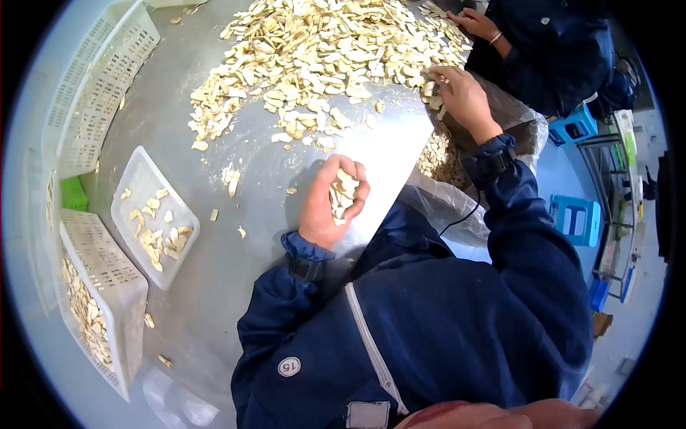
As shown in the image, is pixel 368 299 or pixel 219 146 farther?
pixel 219 146

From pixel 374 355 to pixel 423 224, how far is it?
376 millimetres

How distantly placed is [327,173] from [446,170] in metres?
0.718

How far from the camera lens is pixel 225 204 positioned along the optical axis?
358mm

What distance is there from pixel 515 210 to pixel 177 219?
60.0 centimetres

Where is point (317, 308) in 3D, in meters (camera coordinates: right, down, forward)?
(-0.026, 0.138, 0.276)

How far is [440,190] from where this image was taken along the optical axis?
46.4 cm

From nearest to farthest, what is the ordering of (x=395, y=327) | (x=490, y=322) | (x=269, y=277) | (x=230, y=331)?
(x=490, y=322) < (x=395, y=327) < (x=269, y=277) < (x=230, y=331)

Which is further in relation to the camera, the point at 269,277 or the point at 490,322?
the point at 269,277

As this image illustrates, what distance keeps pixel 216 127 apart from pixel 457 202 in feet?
1.753

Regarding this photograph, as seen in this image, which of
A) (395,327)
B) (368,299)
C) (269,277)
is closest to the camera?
(395,327)

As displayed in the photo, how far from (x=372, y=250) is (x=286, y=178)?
198 mm

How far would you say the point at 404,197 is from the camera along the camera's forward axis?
51.9 cm

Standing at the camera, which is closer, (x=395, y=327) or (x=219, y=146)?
(x=395, y=327)

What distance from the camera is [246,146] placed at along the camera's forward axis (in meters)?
0.357

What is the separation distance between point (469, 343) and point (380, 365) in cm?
8.2

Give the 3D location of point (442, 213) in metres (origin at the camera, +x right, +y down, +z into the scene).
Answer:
(0.255, 0.016, 0.489)

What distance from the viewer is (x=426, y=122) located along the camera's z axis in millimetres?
363

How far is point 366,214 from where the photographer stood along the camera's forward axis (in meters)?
0.365

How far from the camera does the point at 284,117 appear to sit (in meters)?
0.349

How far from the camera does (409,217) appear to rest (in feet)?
1.621

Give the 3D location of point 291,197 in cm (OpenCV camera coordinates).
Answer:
(-7.7, -1.5, 36.3)

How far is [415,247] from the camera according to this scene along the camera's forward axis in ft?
1.054
